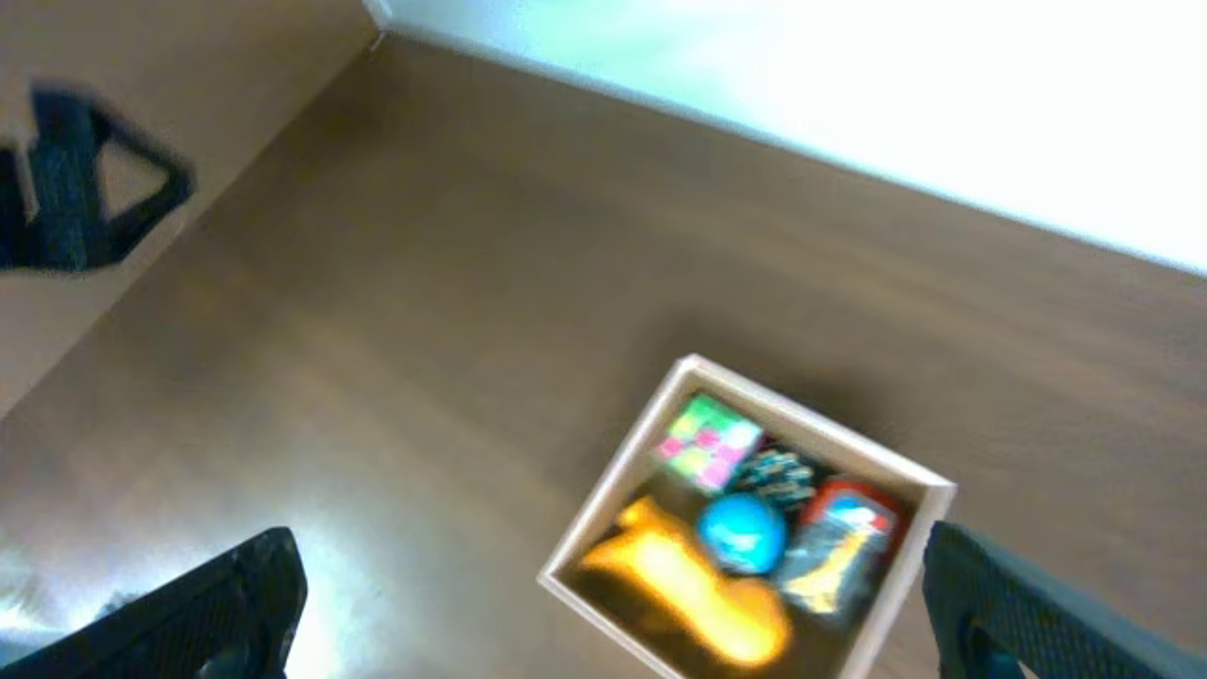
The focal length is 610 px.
Report x, y, z in centimetres for the blue ball, relative to the camera, with axes x right, y down, z forward.

9.9, 13.7, 42.5

I need the 3D location of the yellow toy in the camera's coordinate frame (x right, y down, z forward). What is it in centimetres?

6.1, 16.0, 41.1

